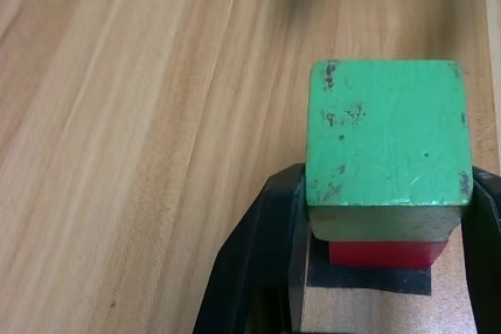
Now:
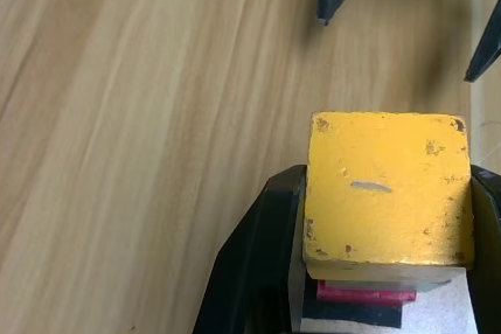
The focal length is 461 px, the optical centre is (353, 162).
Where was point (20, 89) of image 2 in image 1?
[1, 56]
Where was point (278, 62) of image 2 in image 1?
[279, 22]
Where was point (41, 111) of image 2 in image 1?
[22, 77]
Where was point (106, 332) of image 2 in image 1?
[83, 306]
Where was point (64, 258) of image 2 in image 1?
[39, 226]
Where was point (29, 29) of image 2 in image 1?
[15, 0]
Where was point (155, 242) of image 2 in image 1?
[143, 206]
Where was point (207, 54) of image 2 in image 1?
[203, 17]
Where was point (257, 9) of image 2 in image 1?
out of view
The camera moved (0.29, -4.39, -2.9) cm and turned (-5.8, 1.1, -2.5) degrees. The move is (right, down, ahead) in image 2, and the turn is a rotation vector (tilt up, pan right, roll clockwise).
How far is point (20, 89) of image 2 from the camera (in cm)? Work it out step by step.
In image 1: (1, 56)
Lens distortion: too large to triangulate
Estimated depth ~ 24.6 cm
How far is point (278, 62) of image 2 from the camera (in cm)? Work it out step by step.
In image 1: (279, 22)
Lens distortion: small
With the camera's turn undone = (279, 22) rotated by (5.8, -1.1, 2.5) degrees = (274, -35)
Shift in y = -35 - 62 = -97 px
Pixels from centre = -35 - 162 = -197 px
Depth = (focal length * move down - pixels from centre * move ahead) / shift = (461 * (-4.39) - (-197) * (-2.9)) / (-97) = (-2023.79 - 571.3) / (-97) = -2595.09 / (-97) = 26.8 cm
